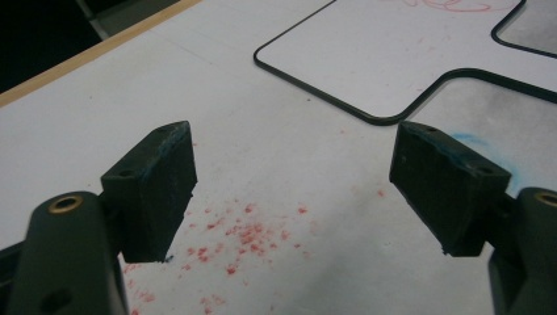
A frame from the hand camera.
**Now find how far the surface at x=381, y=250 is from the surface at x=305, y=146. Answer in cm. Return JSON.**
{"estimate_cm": 8.2}

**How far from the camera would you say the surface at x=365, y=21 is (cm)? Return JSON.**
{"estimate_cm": 27.4}

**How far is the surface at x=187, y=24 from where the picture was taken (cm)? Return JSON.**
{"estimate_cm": 35.9}

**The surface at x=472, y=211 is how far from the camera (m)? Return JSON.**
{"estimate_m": 0.076}

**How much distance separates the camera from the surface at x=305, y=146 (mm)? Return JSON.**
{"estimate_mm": 194}

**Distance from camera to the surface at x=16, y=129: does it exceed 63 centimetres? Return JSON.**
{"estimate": false}

